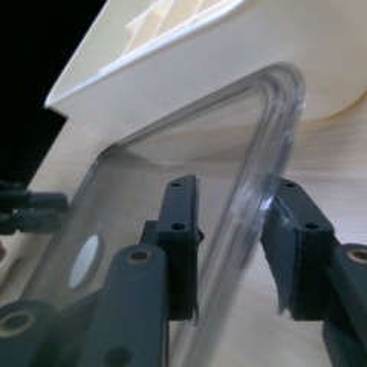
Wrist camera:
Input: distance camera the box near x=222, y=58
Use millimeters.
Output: About 139 mm
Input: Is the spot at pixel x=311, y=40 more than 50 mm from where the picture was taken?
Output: Yes
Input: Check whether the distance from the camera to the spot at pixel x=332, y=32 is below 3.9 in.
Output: No
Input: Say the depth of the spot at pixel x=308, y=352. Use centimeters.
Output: About 11.5 cm
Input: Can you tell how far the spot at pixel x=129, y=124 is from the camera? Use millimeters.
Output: About 269 mm
